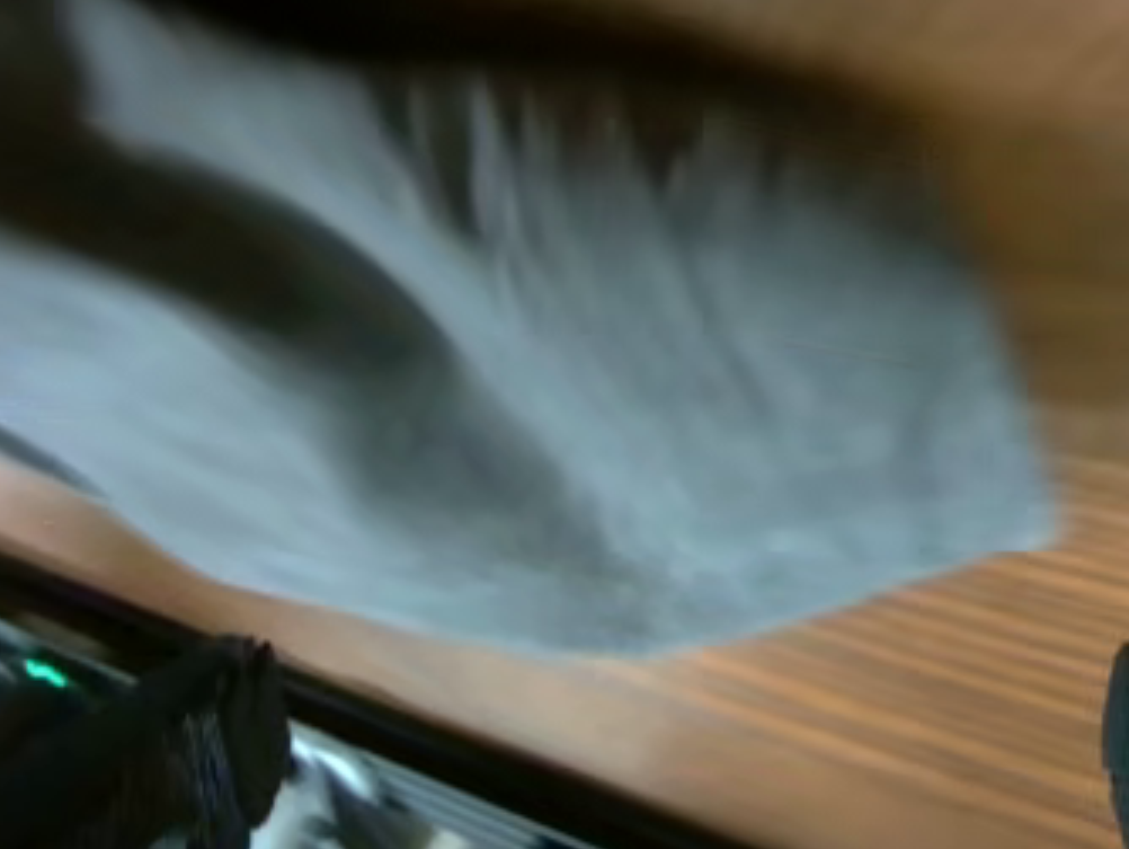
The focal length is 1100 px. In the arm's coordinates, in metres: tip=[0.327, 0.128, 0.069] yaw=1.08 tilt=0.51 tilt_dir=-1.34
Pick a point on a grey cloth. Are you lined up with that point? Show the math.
Grey cloth: pixel (130, 224)
Spot straight below the gripper: (919, 183)
Offset right in the image ≈ -0.129 m
Offset up in the image ≈ -0.032 m
Image right, in the arm's axes = (cos(yaw), sin(yaw)) = (cos(1.08), sin(1.08)) = (0.471, 0.882)
Image up, in the arm's axes = (-sin(yaw), cos(yaw)) = (-0.882, 0.471)
Move = offset right · image right + offset up · image up = -0.129 · (0.471, 0.882) + (-0.032) · (-0.882, 0.471) = (-0.033, -0.129) m
New position = tip + move = (0.327, 0.128) + (-0.033, -0.129) = (0.294, -0.001) m
Distance to move = √((-0.033)² + (-0.129)²) = 0.133 m
Lined up (within 0.02 m)? 0.133 ≥ 0.02, so no
